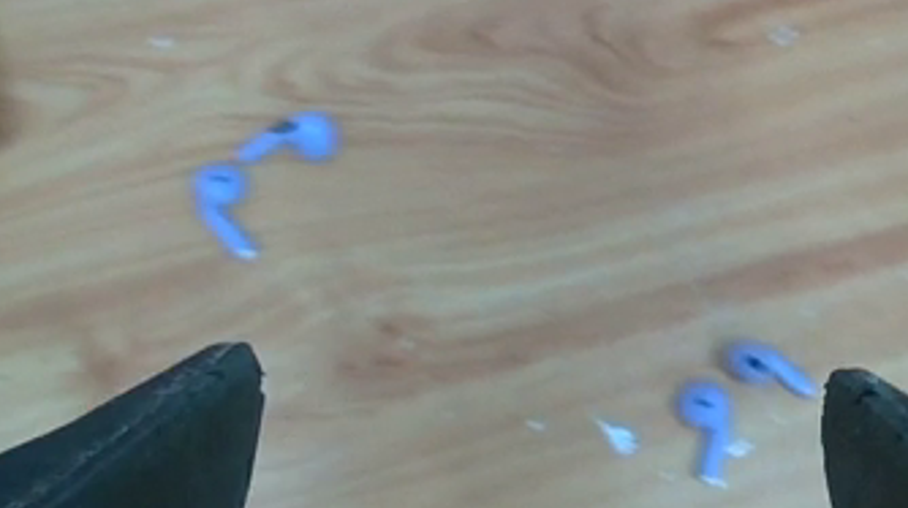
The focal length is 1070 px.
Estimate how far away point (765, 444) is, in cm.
36.4
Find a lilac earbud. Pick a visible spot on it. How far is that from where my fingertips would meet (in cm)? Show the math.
Where the fingertips would meet: pixel (533, 383), depth ≈ 14.9 cm
Lilac earbud: pixel (313, 134), depth ≈ 35.7 cm
Ahead = object depth - fingertip depth = 35.7 - 14.9 = 20.8 cm
Right of the fingertips ≈ -7.5 cm
Down from the fingertips ≈ -5.8 cm
Total distance = √(ahead² + right² + down²) = √(20.8² + (-7.5)² + (-5.8)²) = 22.9 cm
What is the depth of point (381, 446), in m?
0.35
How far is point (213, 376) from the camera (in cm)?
13.2
